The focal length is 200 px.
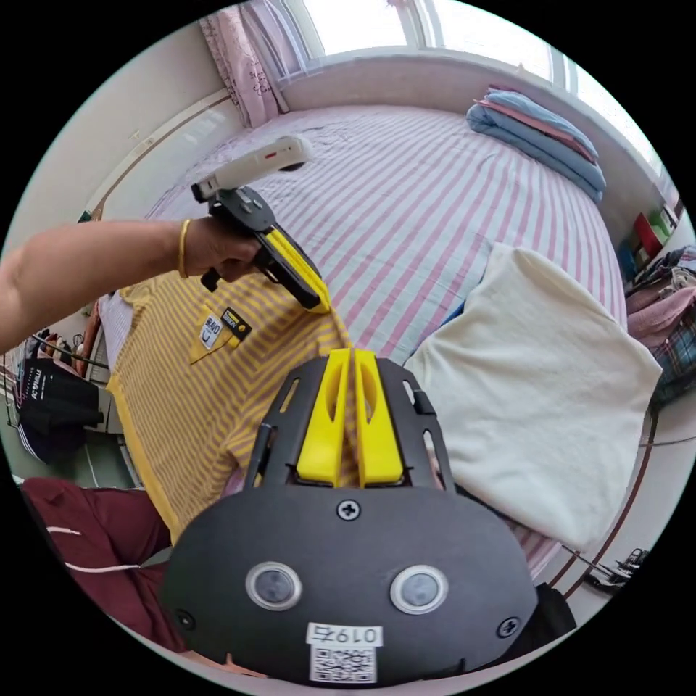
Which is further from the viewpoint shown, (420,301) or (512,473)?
(420,301)

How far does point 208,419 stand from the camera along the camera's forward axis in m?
0.339

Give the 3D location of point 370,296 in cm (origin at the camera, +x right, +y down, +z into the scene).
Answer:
(3.6, -10.1, 34.5)

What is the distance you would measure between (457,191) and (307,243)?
40.4cm

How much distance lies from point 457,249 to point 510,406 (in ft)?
0.999

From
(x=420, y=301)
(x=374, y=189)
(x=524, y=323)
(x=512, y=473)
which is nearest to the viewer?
(x=512, y=473)

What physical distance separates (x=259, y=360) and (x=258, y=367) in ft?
0.044

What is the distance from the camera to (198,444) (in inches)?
13.02

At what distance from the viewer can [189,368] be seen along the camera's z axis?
0.388m

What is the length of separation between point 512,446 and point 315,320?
323 millimetres

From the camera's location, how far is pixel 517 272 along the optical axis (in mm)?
209

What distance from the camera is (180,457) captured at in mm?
332

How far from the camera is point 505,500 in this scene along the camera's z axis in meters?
0.142

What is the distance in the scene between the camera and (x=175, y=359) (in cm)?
40.9

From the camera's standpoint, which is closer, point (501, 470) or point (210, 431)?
point (501, 470)

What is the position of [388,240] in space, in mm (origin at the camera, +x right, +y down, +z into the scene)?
(79, -231, 370)

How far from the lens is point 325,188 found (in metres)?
0.463

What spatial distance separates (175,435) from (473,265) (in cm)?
73.2

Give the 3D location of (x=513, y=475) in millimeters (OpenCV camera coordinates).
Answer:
(170, 124, 147)

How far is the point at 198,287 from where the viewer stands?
46.1 centimetres

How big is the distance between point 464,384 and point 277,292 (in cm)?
35.8

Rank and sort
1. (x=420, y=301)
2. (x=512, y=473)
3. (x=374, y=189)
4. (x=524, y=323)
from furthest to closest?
1. (x=374, y=189)
2. (x=420, y=301)
3. (x=524, y=323)
4. (x=512, y=473)

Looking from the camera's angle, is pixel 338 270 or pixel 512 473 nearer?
pixel 512 473
